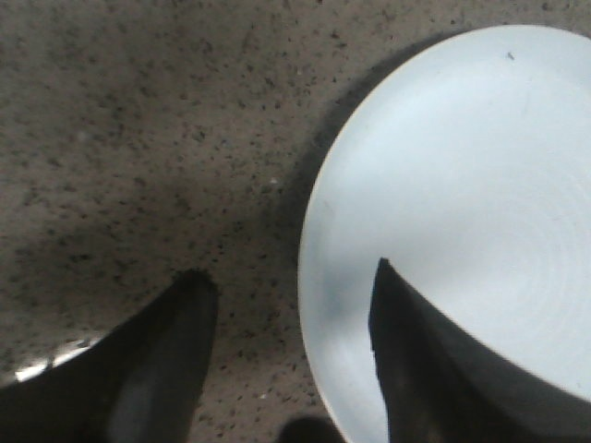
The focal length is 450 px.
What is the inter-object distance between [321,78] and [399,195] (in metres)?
0.05

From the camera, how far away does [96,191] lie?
0.486 feet

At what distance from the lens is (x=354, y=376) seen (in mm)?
159

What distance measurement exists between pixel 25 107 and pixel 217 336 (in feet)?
0.32

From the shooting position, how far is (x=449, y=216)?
176mm

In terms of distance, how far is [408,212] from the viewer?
172mm

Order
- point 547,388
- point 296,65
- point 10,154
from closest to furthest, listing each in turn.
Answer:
1. point 547,388
2. point 10,154
3. point 296,65

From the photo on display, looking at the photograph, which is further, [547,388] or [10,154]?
[10,154]

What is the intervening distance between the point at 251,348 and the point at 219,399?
0.79 inches

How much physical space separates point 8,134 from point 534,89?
188 mm

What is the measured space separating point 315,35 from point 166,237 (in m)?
0.09

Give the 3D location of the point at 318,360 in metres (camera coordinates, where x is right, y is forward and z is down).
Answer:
(0.007, 0.147, 0.051)

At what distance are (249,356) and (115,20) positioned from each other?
122mm

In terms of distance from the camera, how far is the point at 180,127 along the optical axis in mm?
155

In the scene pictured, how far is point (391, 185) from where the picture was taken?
0.17 metres

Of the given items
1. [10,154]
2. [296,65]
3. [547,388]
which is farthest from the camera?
[296,65]

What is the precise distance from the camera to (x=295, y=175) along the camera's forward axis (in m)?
0.16

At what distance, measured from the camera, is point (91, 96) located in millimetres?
148

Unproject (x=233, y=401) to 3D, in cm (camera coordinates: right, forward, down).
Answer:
(-2.2, 15.8, 7.0)

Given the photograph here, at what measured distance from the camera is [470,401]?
6.9cm

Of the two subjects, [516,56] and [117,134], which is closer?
[117,134]

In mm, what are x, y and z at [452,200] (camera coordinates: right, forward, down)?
(61, 177, 0)

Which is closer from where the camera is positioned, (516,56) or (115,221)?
(115,221)
